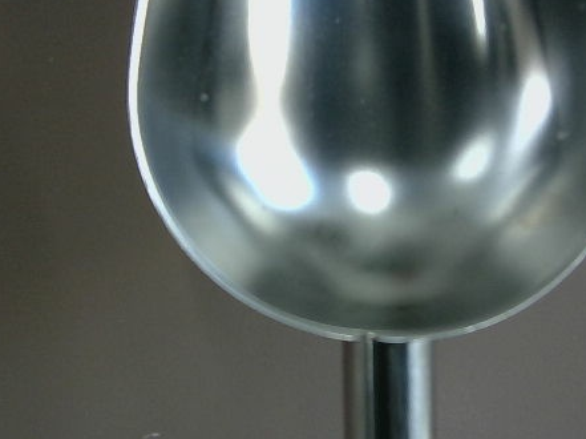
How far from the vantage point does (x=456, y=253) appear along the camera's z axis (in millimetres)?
126

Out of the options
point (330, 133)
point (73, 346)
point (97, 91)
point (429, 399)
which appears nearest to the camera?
point (429, 399)

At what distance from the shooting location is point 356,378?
0.11 metres

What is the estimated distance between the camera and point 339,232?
129 millimetres

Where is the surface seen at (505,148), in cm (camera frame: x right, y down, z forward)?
(4.7, -1.6, 13.2)

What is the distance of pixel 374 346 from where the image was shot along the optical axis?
0.11 metres

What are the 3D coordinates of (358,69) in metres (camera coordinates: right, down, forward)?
(0.015, -0.034, 0.139)

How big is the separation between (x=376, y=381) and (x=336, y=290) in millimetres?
21

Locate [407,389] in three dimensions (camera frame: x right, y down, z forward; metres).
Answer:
(0.020, 0.030, 0.108)

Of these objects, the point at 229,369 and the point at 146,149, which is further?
the point at 229,369

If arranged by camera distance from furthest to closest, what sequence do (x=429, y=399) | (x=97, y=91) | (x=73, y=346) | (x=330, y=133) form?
(x=73, y=346)
(x=97, y=91)
(x=330, y=133)
(x=429, y=399)

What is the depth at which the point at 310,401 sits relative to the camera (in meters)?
0.24

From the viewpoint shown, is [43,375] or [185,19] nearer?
[185,19]

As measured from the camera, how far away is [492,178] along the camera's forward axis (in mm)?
131

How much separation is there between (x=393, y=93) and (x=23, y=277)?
0.498 ft

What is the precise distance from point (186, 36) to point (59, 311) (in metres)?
0.13

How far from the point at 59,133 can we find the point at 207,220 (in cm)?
10.3

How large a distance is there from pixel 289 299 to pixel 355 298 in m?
0.01

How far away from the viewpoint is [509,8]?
0.14 metres

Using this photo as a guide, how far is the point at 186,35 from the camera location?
0.429ft

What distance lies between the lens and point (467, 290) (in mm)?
124

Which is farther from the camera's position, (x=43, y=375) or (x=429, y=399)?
(x=43, y=375)

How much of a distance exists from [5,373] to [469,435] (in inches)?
6.97
